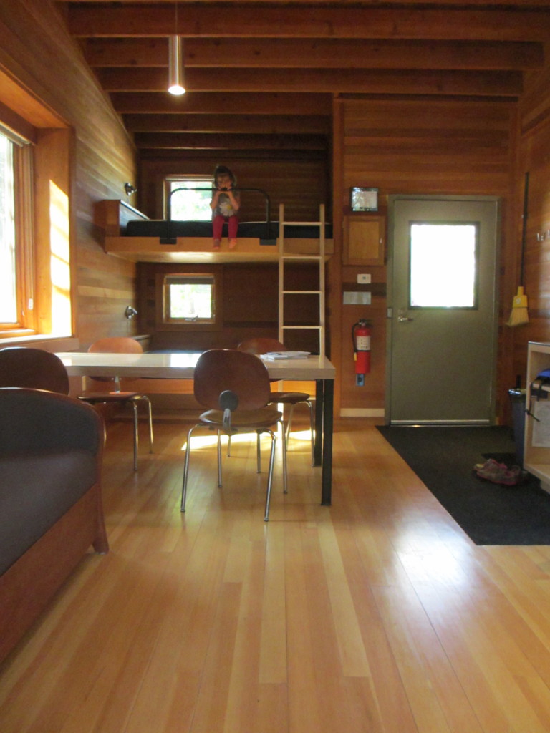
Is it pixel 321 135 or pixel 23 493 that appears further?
pixel 321 135

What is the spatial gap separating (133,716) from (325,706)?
0.48 m

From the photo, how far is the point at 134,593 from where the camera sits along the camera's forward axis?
2012 millimetres

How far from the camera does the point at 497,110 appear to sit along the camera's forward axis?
5047 millimetres

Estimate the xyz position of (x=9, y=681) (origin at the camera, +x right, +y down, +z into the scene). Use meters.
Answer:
(-0.71, 0.85, 1.52)

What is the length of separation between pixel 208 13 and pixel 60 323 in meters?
2.50

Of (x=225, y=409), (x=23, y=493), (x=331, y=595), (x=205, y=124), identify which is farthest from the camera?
(x=205, y=124)

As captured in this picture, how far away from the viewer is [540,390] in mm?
3289

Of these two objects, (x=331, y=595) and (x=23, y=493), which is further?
(x=331, y=595)

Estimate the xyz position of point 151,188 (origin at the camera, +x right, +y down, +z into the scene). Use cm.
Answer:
(-146, -211, 672)

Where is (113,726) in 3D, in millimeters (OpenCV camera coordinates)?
(-387, 865, 1361)

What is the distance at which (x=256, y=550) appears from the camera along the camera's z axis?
2.40m

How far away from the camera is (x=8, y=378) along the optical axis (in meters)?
2.57

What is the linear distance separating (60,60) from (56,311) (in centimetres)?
178

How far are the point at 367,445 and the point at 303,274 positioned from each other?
9.58 ft

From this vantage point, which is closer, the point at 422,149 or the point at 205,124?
the point at 422,149

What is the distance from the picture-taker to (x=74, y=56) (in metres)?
4.34

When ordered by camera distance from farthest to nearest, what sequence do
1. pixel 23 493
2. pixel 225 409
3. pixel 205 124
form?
pixel 205 124, pixel 225 409, pixel 23 493

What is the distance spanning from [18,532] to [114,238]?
12.5ft

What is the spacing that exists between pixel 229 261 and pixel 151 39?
232cm

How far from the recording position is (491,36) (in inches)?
163

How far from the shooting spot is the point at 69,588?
205cm

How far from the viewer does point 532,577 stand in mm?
2172
